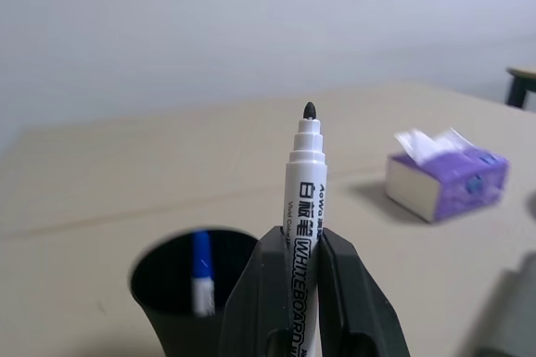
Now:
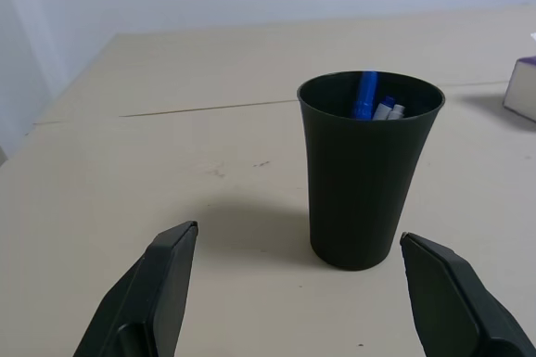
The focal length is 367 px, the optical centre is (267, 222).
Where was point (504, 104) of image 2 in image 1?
[386, 193]
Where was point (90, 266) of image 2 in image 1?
out of view
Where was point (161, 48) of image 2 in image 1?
[68, 144]
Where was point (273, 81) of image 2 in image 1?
[175, 179]
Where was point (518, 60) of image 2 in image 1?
[389, 158]
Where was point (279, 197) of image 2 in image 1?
hidden
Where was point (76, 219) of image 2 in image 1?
out of view
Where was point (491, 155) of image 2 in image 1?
[372, 254]
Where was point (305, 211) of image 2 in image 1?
hidden
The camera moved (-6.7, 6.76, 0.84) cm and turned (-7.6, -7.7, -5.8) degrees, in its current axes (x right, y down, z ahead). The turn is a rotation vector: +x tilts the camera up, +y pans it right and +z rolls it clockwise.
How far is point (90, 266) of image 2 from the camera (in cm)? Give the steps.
Match in image 1: out of view, so can't triangulate
Estimated depth ~ 28.2 cm
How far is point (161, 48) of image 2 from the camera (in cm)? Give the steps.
Match in image 1: (68, 144)
Lens distortion: small
Without the rotation = (68, 144) rotated by (7.6, 7.7, 5.8) degrees = (132, 81)
Disparity in y = 81 - 48 = 33 px
Pixels from centre = 81 - 222 = -141 px
Depth = (focal length * move down - pixels from centre * move ahead) / disparity = (367 * 6.76 - (-141) * 0.84) / 33 = (2480.92 - (-118.44)) / 33 = 2599.36 / 33 = 78.8 cm
